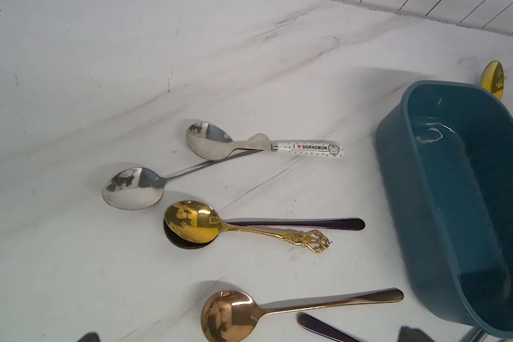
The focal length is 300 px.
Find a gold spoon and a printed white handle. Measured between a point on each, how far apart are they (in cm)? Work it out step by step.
Gold spoon: at (231, 315), depth ≈ 24.8 cm
Printed white handle: at (326, 149), depth ≈ 33.4 cm
Gap across the image ≈ 16.8 cm
Depth gap = 33.4 - 24.8 = 8.6 cm
Distance = sqrt(gap across the image^2 + depth gap^2) = sqrt(16.8^2 + 8.6^2) = 18.9 cm
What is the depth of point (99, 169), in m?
0.267
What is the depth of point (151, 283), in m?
0.250
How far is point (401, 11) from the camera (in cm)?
48.4
